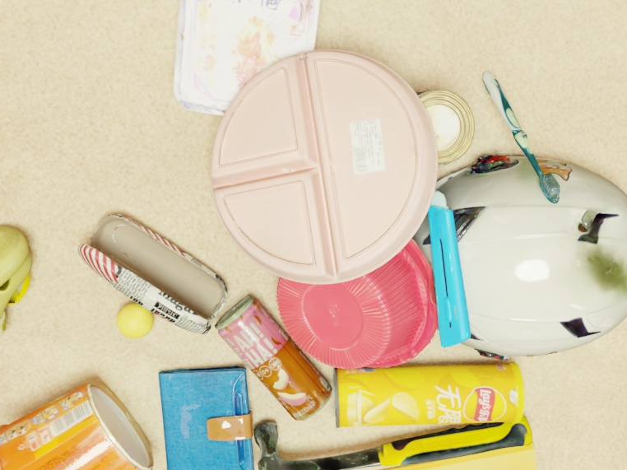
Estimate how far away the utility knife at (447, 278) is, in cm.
74.6
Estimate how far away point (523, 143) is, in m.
0.765
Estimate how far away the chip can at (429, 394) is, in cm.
87.0
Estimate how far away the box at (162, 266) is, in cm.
81.1
